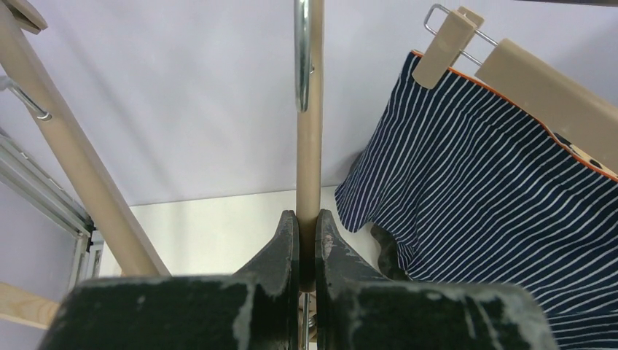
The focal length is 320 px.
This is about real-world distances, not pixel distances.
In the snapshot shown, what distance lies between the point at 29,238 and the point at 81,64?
0.309 m

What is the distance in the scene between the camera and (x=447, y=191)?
0.296m

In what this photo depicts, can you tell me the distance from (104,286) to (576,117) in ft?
0.791

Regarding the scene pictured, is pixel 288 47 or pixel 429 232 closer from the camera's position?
pixel 429 232

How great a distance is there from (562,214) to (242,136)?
1.394 ft

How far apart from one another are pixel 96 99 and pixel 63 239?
1.043ft

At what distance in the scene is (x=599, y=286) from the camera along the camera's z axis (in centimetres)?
23.9

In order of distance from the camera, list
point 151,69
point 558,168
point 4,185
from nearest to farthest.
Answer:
point 558,168, point 151,69, point 4,185

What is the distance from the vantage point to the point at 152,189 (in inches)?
22.90

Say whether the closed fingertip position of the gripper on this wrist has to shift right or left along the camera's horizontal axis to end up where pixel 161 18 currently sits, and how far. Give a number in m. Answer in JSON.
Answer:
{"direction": "left", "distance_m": 0.163}

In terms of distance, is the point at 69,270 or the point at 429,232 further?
the point at 69,270

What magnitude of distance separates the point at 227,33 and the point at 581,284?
1.377 ft

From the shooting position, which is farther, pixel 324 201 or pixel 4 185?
pixel 324 201

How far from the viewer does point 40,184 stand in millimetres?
485

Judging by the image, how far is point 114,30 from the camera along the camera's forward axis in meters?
0.337

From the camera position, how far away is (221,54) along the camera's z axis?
1.265 ft

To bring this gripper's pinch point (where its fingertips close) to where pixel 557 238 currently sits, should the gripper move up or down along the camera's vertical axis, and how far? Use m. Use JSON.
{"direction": "down", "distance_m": 0.030}

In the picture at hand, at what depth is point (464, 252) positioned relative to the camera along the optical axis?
1.029ft

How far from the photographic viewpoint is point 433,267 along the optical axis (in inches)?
14.01

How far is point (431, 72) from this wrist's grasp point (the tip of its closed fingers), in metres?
0.163

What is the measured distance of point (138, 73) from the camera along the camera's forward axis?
1.260ft

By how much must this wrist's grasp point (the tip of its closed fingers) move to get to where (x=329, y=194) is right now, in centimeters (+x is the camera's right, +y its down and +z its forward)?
(3.4, 2.1, 53.7)

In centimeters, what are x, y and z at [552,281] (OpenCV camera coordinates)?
(20.1, 8.8, 26.2)

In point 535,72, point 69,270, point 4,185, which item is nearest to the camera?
point 535,72

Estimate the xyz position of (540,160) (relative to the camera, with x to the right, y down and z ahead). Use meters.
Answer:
(0.162, -0.011, 0.224)

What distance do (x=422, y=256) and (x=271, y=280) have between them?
0.328 m

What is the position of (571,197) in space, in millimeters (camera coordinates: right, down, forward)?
(181, 15, 219)
